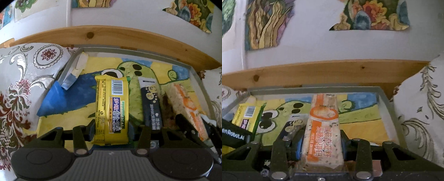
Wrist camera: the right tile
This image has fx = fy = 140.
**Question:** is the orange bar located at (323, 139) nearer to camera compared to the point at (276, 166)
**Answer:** nope

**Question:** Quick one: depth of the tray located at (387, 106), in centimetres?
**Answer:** Roughly 25.0 cm.

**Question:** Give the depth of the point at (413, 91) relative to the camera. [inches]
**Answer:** That's 9.0 in.

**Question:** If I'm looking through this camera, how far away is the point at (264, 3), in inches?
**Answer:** Depth: 15.0 in.

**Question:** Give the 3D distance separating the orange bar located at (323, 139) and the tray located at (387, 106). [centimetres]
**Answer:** Looks like 17.7 cm.

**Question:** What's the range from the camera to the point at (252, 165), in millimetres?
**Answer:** About 56 mm.

